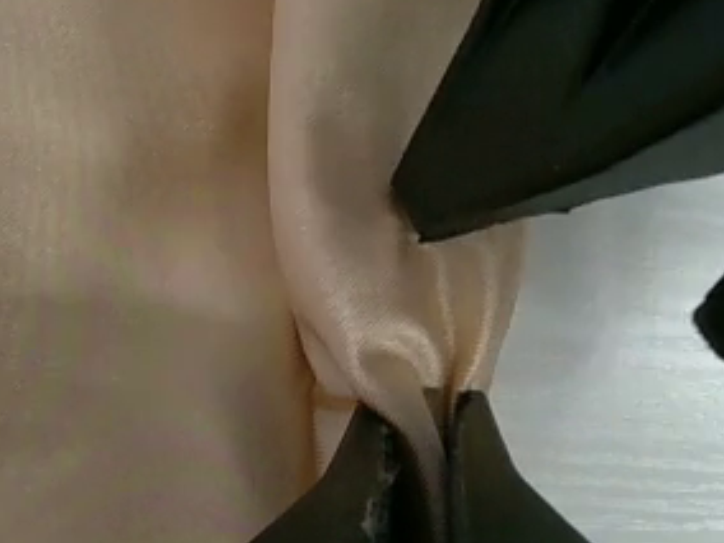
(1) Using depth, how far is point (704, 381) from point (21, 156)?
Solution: Close to 0.129 meters.
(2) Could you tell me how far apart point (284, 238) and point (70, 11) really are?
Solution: Looks like 0.047 meters.
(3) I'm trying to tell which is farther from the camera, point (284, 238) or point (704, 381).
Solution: The more distant is point (704, 381).
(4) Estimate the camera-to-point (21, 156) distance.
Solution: Somewhere near 0.146 meters.
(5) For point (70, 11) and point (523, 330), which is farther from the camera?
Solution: Farther: point (523, 330)
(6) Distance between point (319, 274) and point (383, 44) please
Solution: The distance is about 0.037 meters.
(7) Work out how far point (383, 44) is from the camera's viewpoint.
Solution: Around 0.150 meters.
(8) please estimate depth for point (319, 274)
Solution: Estimated at 0.138 meters.
